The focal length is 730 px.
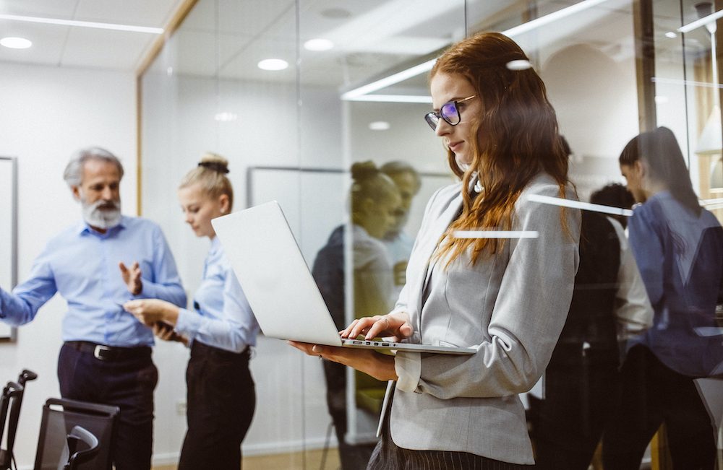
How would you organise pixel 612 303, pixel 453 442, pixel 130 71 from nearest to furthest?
1. pixel 453 442
2. pixel 612 303
3. pixel 130 71

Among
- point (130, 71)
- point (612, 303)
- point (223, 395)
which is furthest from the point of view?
point (130, 71)

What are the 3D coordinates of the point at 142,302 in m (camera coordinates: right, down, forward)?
(-0.78, 0.24, 2.61)

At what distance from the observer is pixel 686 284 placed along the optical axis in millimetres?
1241

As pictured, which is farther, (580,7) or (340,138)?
(340,138)

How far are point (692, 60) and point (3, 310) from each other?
8.82ft

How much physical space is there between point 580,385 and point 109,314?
2.07 m

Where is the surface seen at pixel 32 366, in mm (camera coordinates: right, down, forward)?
(-1520, 607, 3355)

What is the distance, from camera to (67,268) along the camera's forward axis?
3.06 meters

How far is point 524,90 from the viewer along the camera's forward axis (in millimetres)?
1312

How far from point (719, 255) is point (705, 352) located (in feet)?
0.55

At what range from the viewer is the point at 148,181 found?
12.2ft

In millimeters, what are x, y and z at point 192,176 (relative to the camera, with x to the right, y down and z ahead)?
(-648, -225, 2791)

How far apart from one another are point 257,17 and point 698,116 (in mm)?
2054

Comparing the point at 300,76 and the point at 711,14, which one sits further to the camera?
the point at 300,76

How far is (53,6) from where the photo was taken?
11.1 feet

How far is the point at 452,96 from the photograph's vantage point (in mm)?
1296

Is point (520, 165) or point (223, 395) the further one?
point (223, 395)

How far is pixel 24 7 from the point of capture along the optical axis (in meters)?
3.36

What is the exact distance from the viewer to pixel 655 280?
4.25 ft

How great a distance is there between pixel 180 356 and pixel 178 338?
804 millimetres

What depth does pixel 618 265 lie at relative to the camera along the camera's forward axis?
4.54 ft

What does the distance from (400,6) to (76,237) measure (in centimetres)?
176
